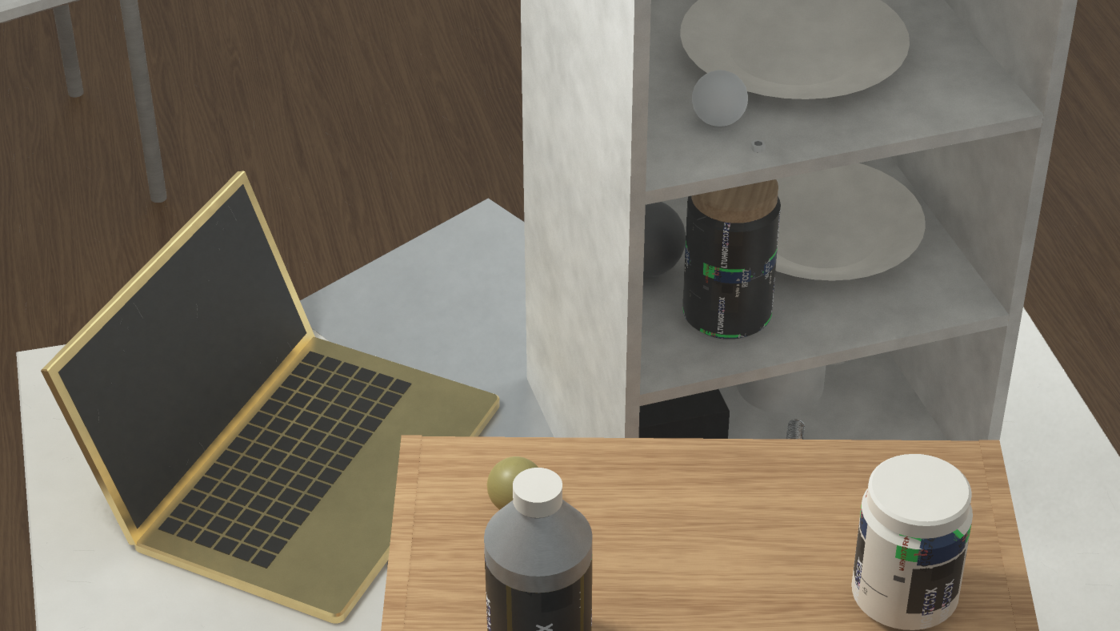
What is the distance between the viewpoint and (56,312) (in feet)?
11.342

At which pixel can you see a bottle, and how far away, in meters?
(538,560), 1.290 meters

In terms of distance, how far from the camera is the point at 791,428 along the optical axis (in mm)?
1946

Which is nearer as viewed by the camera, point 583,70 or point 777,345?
point 583,70

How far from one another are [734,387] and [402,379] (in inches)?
12.34

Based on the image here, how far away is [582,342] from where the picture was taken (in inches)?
71.00

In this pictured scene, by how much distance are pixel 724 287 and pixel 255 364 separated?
0.507 metres

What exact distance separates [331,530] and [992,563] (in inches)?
25.89

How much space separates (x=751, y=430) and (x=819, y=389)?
7.9 centimetres

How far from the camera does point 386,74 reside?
3.987m

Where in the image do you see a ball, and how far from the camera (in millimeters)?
[719, 98], 1612 millimeters

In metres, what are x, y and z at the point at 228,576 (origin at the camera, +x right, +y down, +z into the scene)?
(-0.284, 0.223, 1.833)

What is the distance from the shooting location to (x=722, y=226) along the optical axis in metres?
1.682

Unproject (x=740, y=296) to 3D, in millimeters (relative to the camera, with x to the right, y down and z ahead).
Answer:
(145, -15, 1723)

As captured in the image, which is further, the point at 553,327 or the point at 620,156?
the point at 553,327

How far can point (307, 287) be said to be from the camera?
3.506 m

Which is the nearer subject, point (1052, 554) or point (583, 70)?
point (583, 70)

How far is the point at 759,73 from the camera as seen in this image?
1.692m

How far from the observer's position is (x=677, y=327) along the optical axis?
69.76 inches
